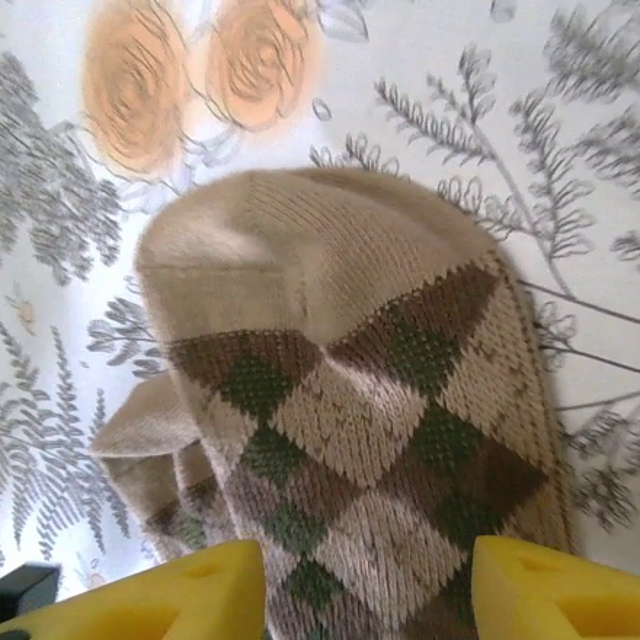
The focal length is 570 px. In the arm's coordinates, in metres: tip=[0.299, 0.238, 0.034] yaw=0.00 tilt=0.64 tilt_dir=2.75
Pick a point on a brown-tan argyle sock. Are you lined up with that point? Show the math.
Brown-tan argyle sock: at (355, 403)
Spot straight below the gripper: (421, 519)
Offset right in the picture ≈ -0.014 m
Offset up in the picture ≈ 0.021 m
Picture right, in the arm's axes = (cos(yaw), sin(yaw)) = (cos(0.00), sin(0.00)) = (1.000, 0.000)
Picture up, in the arm's axes = (-sin(yaw), cos(yaw)) = (0.000, 1.000)
Move = offset right × picture right + offset up × picture up = -0.014 × (1.000, 0.000) + 0.021 × (0.000, 1.000) = (-0.014, 0.021) m
Goal = tip + move = (0.299, 0.238) + (-0.014, 0.021) = (0.285, 0.259) m
Distance to move = √((-0.014)² + 0.021²) = 0.025 m
Lined up (within 0.02 m)? 0.025 ≥ 0.02, so no
